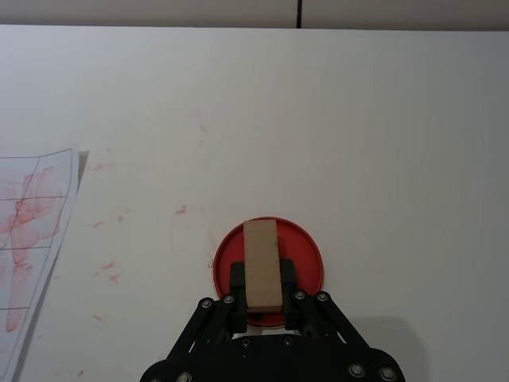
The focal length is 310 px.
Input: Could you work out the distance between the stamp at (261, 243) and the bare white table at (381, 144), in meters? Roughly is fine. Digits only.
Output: 0.13
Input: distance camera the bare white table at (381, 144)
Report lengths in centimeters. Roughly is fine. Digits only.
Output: 24
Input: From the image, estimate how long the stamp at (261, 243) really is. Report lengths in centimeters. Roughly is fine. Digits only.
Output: 5
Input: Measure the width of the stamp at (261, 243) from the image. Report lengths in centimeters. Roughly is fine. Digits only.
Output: 2
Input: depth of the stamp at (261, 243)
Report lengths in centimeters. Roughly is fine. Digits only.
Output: 17
